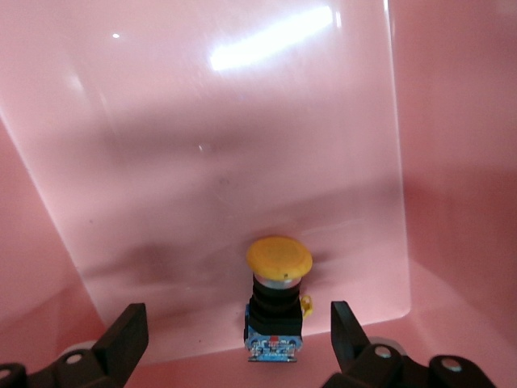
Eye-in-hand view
Q: How much more forward travel do the fingers need to be level with the button @ <276, 303>? I need it in cm. Digits only.
A: 2.5
Q: How far across, left or right, is the button @ <276, 303> from the jaws? I need it in cm.
A: 2.1 right
